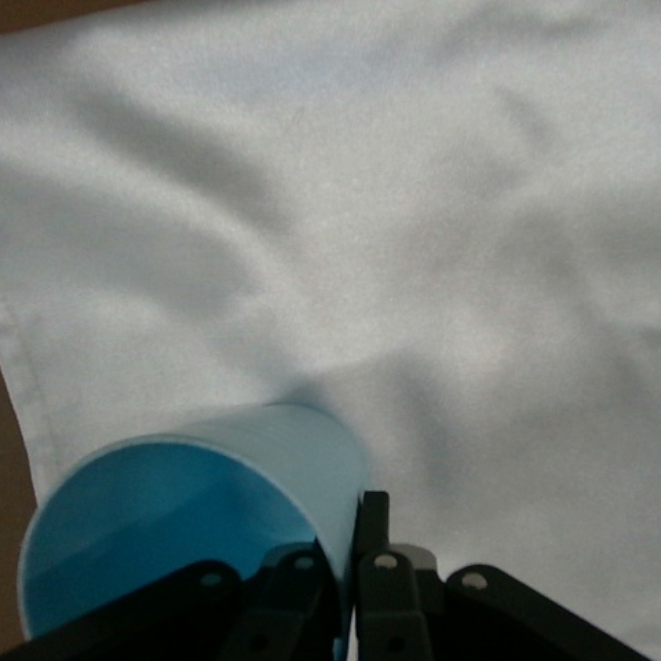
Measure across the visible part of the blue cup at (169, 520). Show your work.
Actual size ≈ 7.6 cm
Edges: (31, 522), (355, 518)
Size in pixels = √((355 − 31)² + (522 − 518)²) = 324 px
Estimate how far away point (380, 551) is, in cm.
12.3
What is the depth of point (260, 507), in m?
0.19
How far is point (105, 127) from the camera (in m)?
0.17
